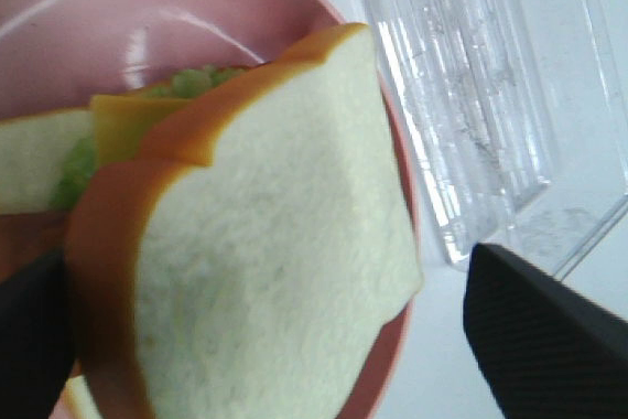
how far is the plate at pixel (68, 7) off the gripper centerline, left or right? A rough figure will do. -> left by 7 cm
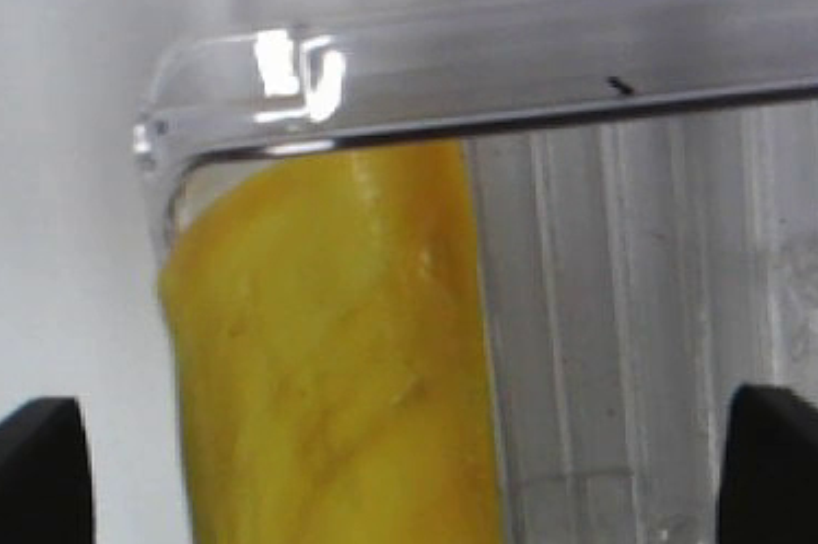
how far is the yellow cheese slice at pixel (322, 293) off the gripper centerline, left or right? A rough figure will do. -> left by 1 cm
